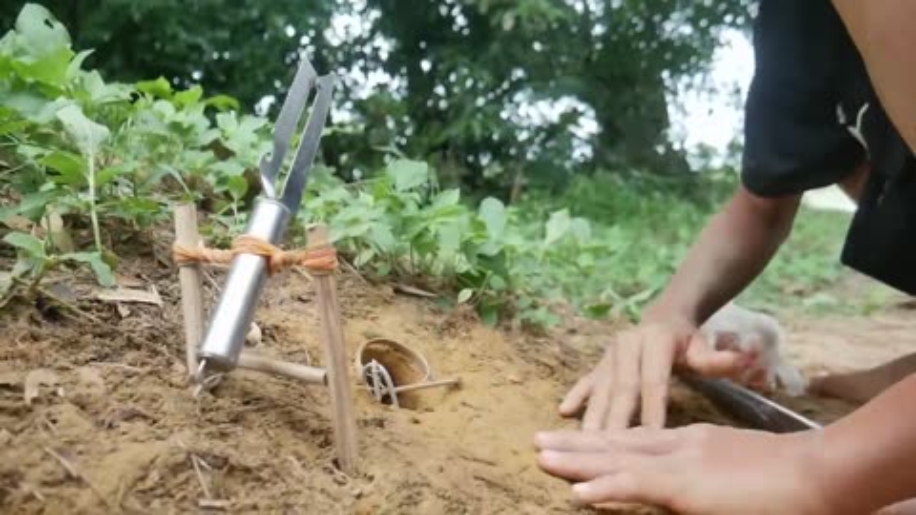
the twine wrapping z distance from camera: 1039 mm
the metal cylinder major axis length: 110 mm
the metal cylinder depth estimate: 1025 mm
